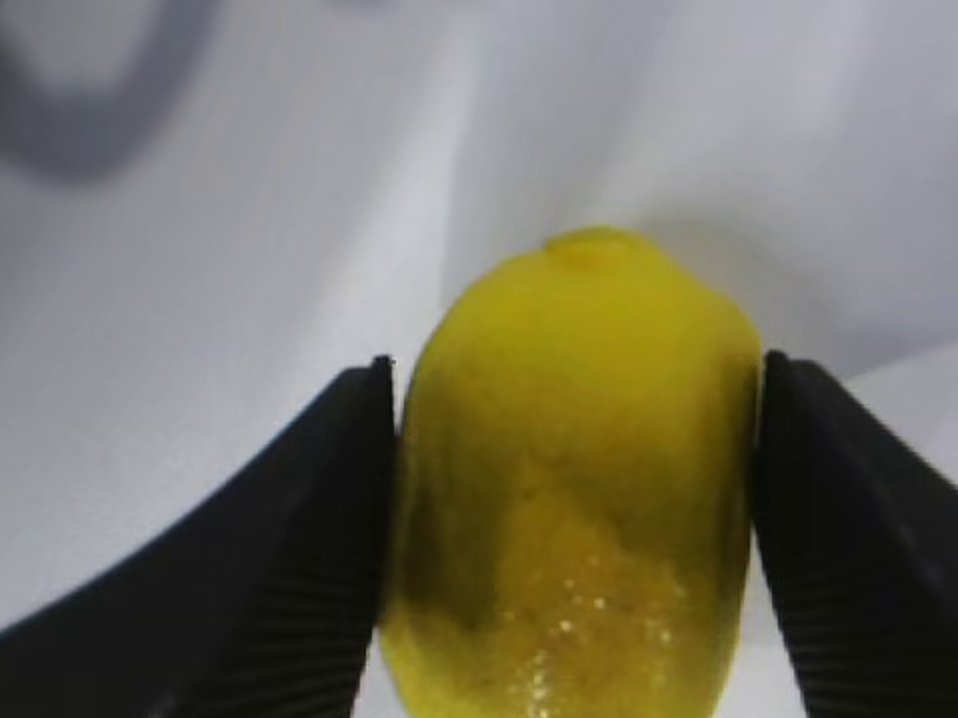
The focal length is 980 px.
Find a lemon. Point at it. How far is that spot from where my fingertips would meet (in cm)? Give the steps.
Where the fingertips would meet: at (573, 429), depth ≈ 12.1 cm
Lemon: at (567, 561), depth ≈ 10.1 cm
Ahead = object depth − fingertip depth = 10.1 − 12.1 = -2.0 cm
Right of the fingertips ≈ 0.0 cm
Down from the fingertips ≈ 0.9 cm
Distance = √(ahead² + right² + down²) = √((-2.0)² + 0.0² + 0.9²) = 2.2 cm
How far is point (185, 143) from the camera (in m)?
0.154
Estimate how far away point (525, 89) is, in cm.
14.4
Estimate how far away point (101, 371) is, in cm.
16.2
